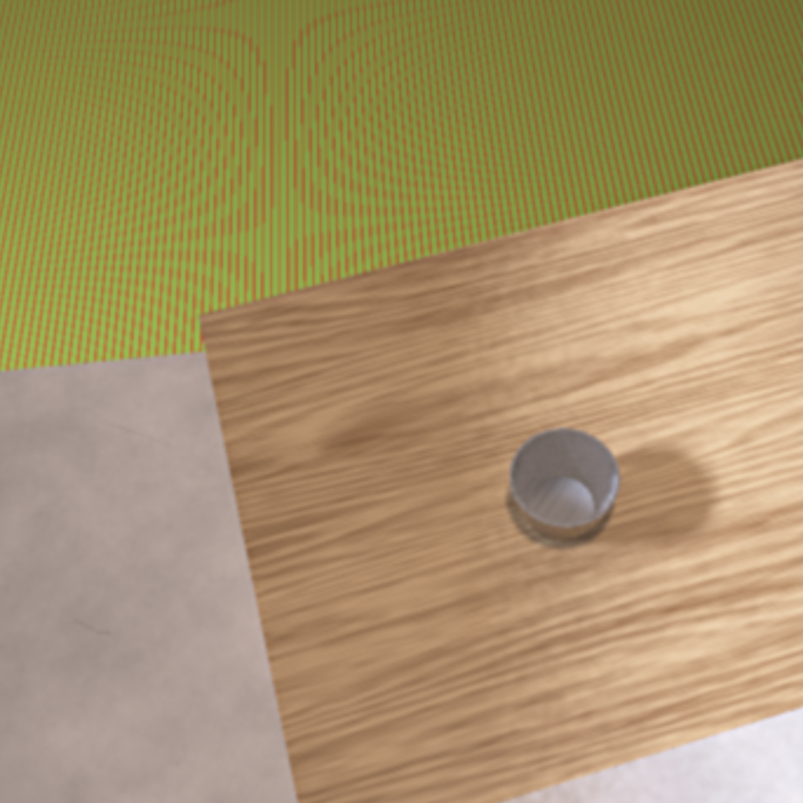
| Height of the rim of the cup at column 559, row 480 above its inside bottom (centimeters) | 4.6 |
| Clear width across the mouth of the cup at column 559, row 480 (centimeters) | 6.6 |
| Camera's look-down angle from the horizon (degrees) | 58 |
